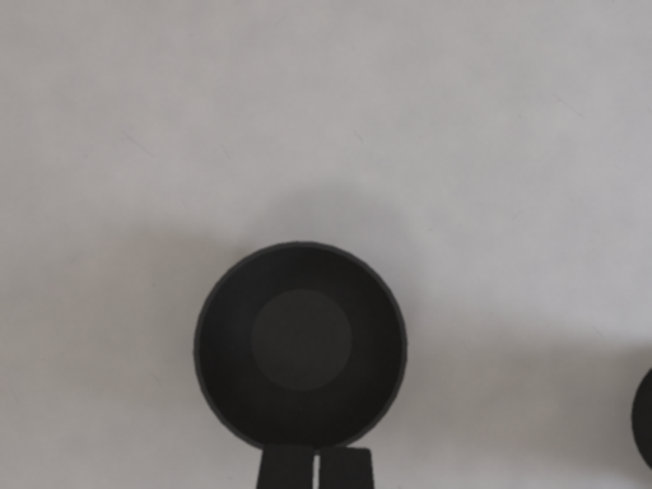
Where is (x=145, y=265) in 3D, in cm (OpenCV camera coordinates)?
(-11.1, 1.3, 33.9)

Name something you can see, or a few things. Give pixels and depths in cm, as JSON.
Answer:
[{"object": "bowl", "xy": [301, 347], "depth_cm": 33.5}]

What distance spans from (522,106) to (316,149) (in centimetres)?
13.6

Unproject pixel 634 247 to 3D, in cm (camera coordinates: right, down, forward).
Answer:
(19.8, 0.2, 35.2)

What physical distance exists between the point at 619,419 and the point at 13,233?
1.289ft

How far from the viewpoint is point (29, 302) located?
1.098 feet

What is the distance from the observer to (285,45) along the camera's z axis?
351 mm

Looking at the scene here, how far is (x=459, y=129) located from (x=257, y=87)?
0.131 m

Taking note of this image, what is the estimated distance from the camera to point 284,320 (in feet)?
1.102

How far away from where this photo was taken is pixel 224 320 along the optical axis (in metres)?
0.317

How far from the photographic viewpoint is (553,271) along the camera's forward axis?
34.9 centimetres

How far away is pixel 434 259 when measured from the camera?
34.6 centimetres

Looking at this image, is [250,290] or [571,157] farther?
[571,157]

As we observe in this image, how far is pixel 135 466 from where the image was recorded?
331 mm

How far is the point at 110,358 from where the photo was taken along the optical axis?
334mm

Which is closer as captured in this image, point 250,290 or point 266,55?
point 250,290

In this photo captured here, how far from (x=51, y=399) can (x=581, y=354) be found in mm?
327
